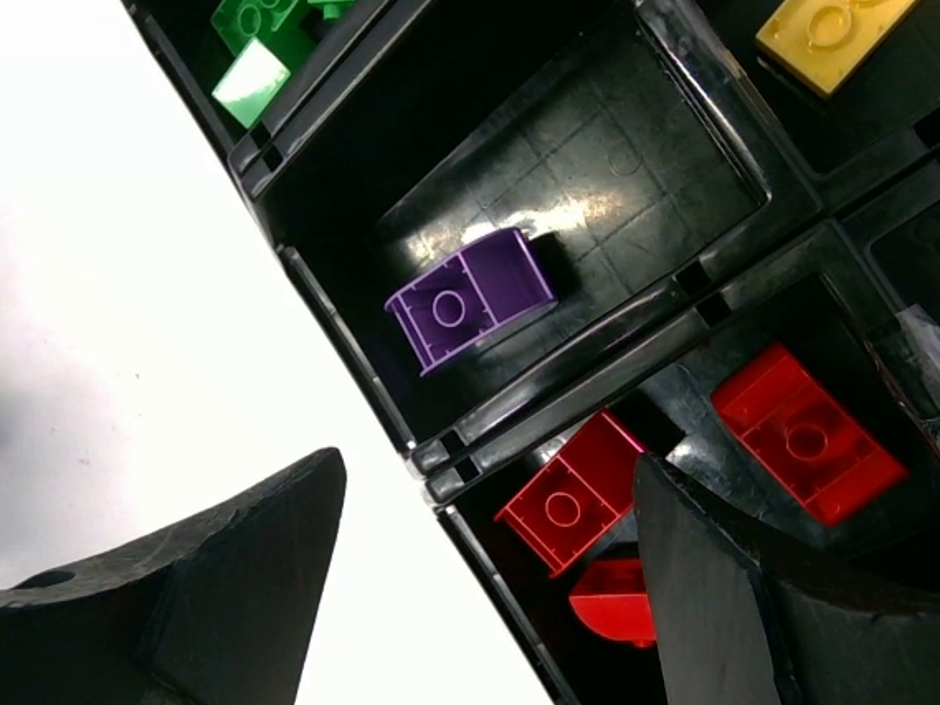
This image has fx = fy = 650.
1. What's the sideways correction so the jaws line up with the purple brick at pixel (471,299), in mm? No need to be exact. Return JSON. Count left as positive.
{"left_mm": 9}
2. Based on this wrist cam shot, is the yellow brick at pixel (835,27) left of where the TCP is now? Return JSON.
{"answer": false}
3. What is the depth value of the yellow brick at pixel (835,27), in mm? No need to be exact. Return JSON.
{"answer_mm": 210}
